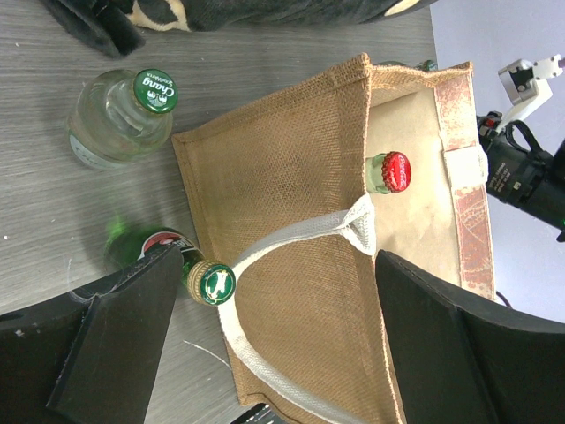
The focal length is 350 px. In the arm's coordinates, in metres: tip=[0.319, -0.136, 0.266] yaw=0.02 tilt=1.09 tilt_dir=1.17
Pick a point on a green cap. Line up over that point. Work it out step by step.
Green cap: at (155, 92)
Going straight down, the gripper lands at: (124, 239)
Offset right in the image ≈ -0.027 m, ignoring height (the point only appears right of the landing spot because of the viewpoint)
Offset up in the image ≈ 0.091 m
Image right, in the arm's axes = (cos(yaw), sin(yaw)) = (cos(0.02), sin(0.02)) = (1.000, 0.020)
Image up, in the arm's axes = (-sin(yaw), cos(yaw)) = (-0.020, 1.000)
Move = offset right * image right + offset up * image up = -0.027 * (1.000, 0.020) + 0.091 * (-0.020, 1.000) = (-0.029, 0.090) m
Target = tip + move = (0.319, -0.136) + (-0.029, 0.090) = (0.290, -0.046) m
Length of the move = sqrt((-0.029)^2 + 0.090^2) = 0.095 m
Lined up to begin with (within 0.02 m)? 0.095 >= 0.02, so no
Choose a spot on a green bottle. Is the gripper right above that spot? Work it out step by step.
Green bottle: at (208, 280)
Going straight down, the gripper lands at: (124, 239)
Offset right in the image ≈ 0.004 m
Offset up in the image ≈ -0.021 m
Image right, in the arm's axes = (cos(yaw), sin(yaw)) = (cos(0.02), sin(0.02)) = (1.000, 0.020)
Image up, in the arm's axes = (-sin(yaw), cos(yaw)) = (-0.020, 1.000)
Move = offset right * image right + offset up * image up = 0.004 * (1.000, 0.020) + (-0.021) * (-0.020, 1.000) = (0.004, -0.021) m
Target = tip + move = (0.319, -0.136) + (0.004, -0.021) = (0.323, -0.157) m
Length of the move = sqrt(0.004^2 + (-0.021)^2) = 0.021 m
Lined up (within 0.02 m)? 0.021 >= 0.02, so no
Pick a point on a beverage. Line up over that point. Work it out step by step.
Beverage: at (120, 119)
Going straight down, the gripper lands at: (124, 239)
Offset right in the image ≈ -0.039 m
Offset up in the image ≈ 0.080 m
Image right, in the arm's axes = (cos(yaw), sin(yaw)) = (cos(0.02), sin(0.02)) = (1.000, 0.020)
Image up, in the arm's axes = (-sin(yaw), cos(yaw)) = (-0.020, 1.000)
Move = offset right * image right + offset up * image up = -0.039 * (1.000, 0.020) + 0.080 * (-0.020, 1.000) = (-0.041, 0.079) m
Target = tip + move = (0.319, -0.136) + (-0.041, 0.079) = (0.278, -0.057) m
Length of the move = sqrt((-0.041)^2 + 0.079^2) = 0.089 m
Lined up to begin with (within 0.02 m)? 0.089 >= 0.02, so no
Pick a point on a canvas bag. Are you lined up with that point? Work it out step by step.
Canvas bag: at (277, 163)
Going straight down, the gripper lands at: (124, 239)
Offset right in the image ≈ 0.073 m
Offset up in the image ≈ 0.063 m
Image right, in the arm's axes = (cos(yaw), sin(yaw)) = (cos(0.02), sin(0.02)) = (1.000, 0.020)
Image up, in the arm's axes = (-sin(yaw), cos(yaw)) = (-0.020, 1.000)
Move = offset right * image right + offset up * image up = 0.073 * (1.000, 0.020) + 0.063 * (-0.020, 1.000) = (0.072, 0.064) m
Target = tip + move = (0.319, -0.136) + (0.072, 0.064) = (0.391, -0.072) m
Length of the move = sqrt(0.072^2 + 0.064^2) = 0.096 m
Lined up (within 0.02 m)? 0.096 >= 0.02, so no
